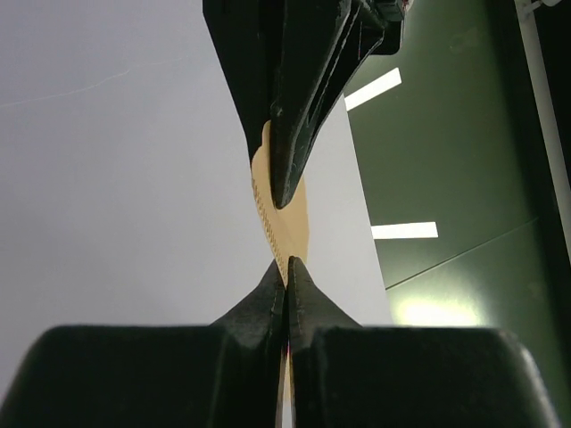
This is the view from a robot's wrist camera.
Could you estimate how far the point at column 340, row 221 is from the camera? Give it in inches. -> 29.6 in.
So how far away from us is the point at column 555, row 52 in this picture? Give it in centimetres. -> 163.0 cm from the camera.
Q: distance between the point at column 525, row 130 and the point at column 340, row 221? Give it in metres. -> roughly 1.312 m
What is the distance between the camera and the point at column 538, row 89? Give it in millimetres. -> It's about 1589 mm away.
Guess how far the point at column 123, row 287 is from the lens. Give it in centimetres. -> 54.2 cm, roughly.
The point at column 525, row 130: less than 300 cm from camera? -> yes
